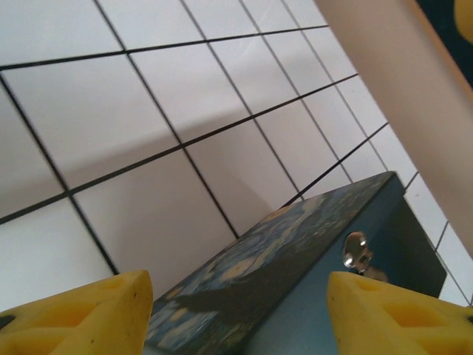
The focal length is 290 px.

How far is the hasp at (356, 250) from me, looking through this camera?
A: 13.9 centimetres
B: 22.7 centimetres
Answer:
A
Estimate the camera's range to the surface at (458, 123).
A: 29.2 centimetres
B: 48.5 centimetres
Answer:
B
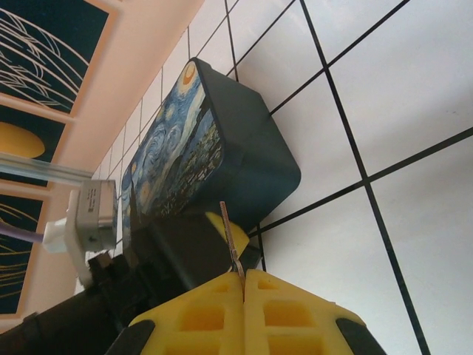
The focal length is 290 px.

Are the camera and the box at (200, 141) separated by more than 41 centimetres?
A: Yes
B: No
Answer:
B
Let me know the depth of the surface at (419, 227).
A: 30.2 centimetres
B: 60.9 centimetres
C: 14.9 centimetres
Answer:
C
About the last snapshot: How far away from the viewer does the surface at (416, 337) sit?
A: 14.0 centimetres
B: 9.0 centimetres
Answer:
A
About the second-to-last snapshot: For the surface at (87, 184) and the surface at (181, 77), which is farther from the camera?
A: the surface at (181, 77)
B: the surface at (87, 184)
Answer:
A
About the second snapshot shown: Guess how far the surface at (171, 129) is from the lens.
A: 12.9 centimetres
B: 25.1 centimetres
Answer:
B
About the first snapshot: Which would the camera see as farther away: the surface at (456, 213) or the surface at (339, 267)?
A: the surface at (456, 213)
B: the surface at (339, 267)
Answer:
A
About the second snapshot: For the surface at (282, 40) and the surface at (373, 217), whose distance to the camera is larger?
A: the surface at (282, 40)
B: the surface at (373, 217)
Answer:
A
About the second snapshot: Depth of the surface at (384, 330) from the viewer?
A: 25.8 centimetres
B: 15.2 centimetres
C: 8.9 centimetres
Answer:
B
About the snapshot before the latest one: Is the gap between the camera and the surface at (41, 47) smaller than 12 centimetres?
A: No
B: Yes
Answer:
A
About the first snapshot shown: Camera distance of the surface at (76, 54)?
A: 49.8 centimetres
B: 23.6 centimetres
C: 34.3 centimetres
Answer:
B
